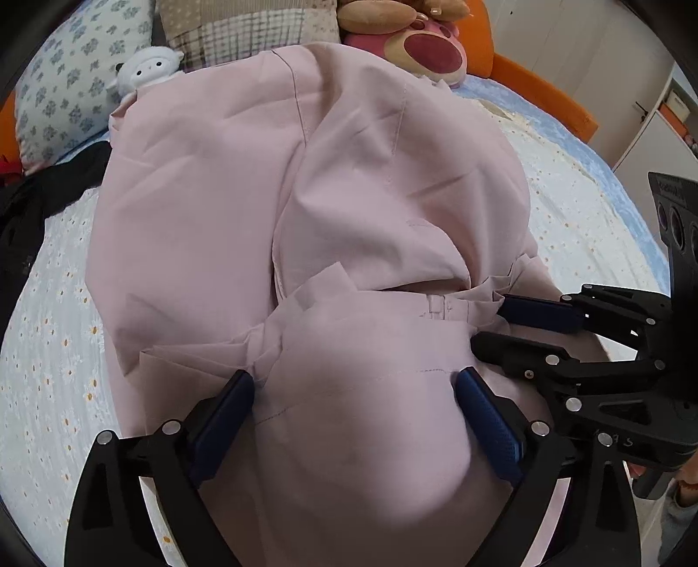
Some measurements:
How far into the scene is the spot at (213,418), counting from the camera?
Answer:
7.5 cm
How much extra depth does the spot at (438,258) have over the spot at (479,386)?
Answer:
3.7 cm
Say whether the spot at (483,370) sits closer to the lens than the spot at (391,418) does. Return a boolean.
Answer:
False
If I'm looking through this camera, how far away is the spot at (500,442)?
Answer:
6.7 cm
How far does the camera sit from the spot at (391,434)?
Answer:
7.9 cm
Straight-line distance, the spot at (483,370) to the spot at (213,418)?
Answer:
11.5 cm
